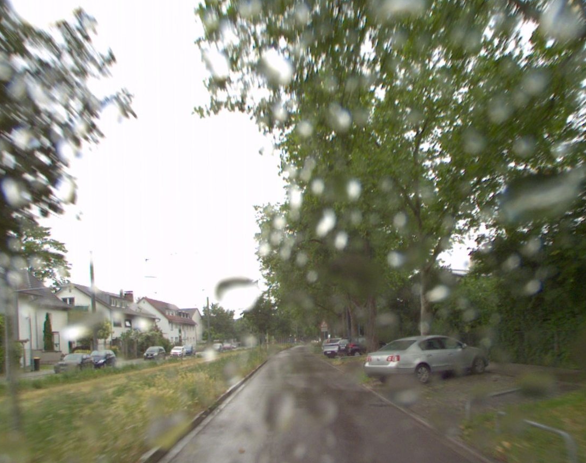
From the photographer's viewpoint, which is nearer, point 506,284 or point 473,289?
point 506,284

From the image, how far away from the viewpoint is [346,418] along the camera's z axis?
31.6ft

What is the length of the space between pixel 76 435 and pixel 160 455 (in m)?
1.41

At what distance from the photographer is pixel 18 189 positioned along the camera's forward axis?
18.5ft

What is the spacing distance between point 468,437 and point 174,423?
4.80 meters

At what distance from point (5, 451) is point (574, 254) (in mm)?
16146

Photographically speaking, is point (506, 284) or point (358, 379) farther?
point (506, 284)

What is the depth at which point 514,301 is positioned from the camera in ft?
69.6

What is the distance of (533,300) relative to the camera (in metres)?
18.5

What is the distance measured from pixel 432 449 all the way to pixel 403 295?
1241 inches

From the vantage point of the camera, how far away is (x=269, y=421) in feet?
31.1

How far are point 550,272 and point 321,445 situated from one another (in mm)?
13183

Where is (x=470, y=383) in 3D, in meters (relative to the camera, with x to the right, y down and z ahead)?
(5.06, 4.26, 14.31)

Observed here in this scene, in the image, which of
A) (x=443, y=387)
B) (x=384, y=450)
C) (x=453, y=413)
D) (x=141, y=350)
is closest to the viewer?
(x=384, y=450)

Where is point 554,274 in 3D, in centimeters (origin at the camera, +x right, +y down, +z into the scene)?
(899, 151, 1808)

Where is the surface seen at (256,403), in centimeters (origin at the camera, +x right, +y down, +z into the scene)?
(-90, 417, 1228)

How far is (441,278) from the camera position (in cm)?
3752

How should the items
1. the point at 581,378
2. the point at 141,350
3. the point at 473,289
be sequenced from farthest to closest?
the point at 141,350
the point at 473,289
the point at 581,378

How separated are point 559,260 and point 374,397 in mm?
8333

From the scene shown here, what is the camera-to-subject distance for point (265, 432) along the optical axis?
8292mm

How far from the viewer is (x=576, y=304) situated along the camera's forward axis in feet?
56.8

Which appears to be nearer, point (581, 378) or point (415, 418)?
point (581, 378)

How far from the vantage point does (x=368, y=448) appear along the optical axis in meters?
6.95
